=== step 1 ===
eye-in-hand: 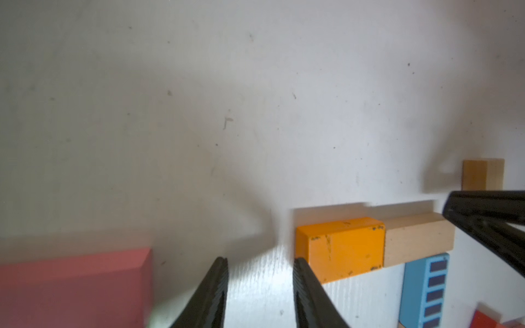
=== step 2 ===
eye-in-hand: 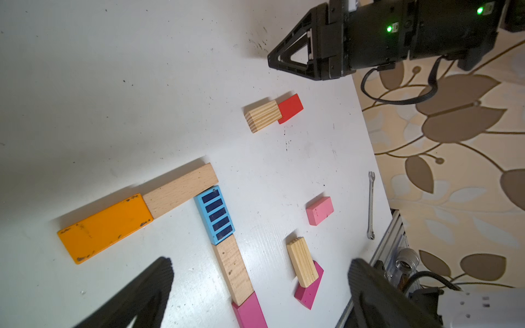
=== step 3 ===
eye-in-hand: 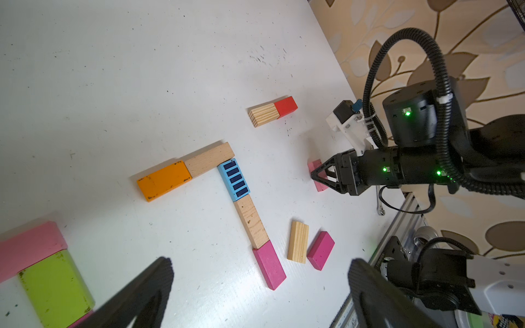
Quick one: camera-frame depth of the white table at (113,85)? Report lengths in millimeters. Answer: 245 mm
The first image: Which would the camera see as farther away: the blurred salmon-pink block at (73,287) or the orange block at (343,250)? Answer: the orange block
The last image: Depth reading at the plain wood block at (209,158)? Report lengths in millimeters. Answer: 271 mm
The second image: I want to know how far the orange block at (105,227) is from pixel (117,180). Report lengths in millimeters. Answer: 40 mm
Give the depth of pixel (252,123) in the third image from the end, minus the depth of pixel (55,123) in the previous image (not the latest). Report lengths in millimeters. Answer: -55 mm
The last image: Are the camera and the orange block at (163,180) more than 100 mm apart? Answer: yes
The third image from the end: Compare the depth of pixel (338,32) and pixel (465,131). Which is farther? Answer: pixel (465,131)
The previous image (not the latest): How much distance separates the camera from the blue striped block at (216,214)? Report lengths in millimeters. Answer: 212 mm
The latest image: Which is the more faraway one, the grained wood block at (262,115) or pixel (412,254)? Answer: pixel (412,254)
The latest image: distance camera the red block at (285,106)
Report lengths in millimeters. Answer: 383 mm
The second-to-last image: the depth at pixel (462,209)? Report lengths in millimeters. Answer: 482 mm
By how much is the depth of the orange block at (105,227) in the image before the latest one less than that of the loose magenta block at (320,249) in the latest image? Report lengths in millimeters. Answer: 177 mm
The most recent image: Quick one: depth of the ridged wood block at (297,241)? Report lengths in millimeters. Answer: 318 mm
